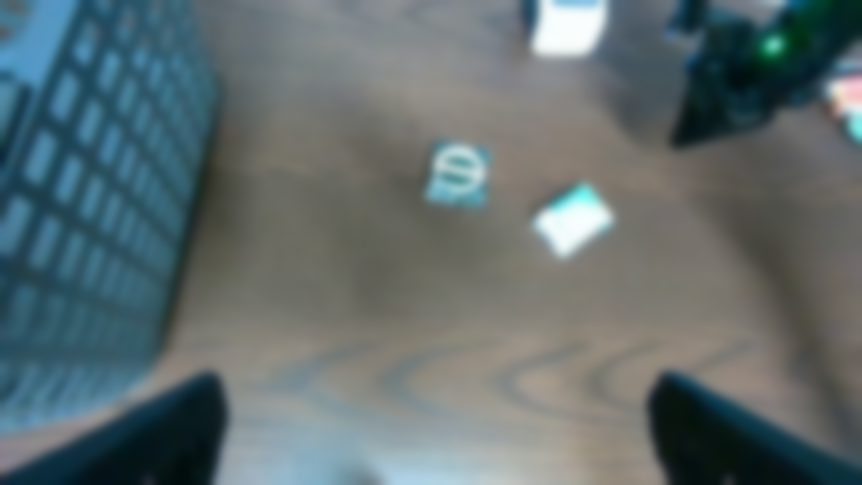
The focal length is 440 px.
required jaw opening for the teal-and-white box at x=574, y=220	74 mm
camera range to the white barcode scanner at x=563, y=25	543 mm
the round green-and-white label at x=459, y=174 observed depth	477 mm
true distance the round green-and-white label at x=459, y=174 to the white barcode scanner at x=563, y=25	247 mm
